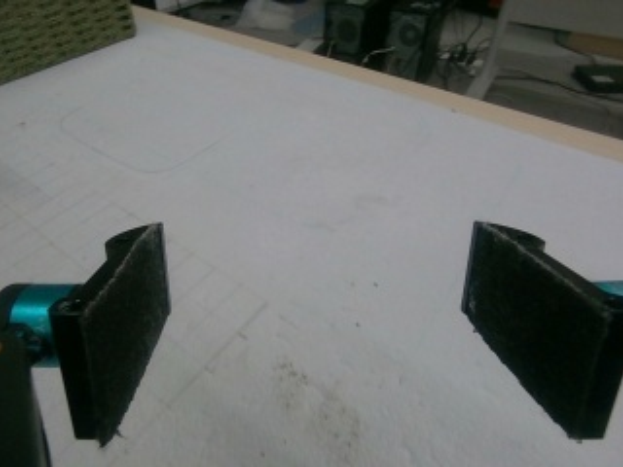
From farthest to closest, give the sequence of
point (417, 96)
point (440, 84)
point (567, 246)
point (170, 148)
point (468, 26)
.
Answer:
point (468, 26)
point (440, 84)
point (417, 96)
point (170, 148)
point (567, 246)

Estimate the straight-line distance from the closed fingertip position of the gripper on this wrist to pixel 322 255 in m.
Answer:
0.14

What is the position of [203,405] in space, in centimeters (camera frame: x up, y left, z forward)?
(-7.7, 4.8, 18.5)

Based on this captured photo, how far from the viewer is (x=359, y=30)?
1.58 m

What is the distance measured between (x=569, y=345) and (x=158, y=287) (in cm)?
8.2

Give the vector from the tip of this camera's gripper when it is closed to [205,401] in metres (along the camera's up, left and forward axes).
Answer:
(-0.069, 0.046, 0.074)

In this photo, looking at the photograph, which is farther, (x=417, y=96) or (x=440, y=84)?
(x=440, y=84)

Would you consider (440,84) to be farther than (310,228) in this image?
Yes

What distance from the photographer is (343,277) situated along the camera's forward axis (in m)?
0.24

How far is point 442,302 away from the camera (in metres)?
0.23

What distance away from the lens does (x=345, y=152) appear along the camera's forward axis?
334mm

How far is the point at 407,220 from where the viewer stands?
28.0 cm

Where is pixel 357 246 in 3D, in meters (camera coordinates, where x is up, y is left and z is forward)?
(-0.008, -0.027, 0.262)

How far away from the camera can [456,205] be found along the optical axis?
0.29 meters

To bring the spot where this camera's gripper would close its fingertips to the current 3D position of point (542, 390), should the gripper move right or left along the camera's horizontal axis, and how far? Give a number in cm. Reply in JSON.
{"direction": "right", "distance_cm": 4.4}

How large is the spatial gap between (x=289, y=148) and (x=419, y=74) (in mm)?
1567

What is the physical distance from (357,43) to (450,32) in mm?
889

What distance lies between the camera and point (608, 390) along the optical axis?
71 mm

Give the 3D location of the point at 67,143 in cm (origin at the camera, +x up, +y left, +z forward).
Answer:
(7.5, 20.1, 33.0)

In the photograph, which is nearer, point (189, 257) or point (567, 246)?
point (189, 257)

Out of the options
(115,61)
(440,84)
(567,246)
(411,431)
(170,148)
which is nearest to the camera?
(411,431)

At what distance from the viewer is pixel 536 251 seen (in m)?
0.09

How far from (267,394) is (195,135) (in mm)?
230

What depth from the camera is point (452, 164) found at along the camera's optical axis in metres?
0.33

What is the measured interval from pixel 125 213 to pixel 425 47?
64.71 inches

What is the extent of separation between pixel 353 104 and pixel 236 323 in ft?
0.83

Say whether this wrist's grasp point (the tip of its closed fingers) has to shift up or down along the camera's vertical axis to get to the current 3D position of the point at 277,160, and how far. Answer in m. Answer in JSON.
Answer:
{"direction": "up", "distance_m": 0.062}
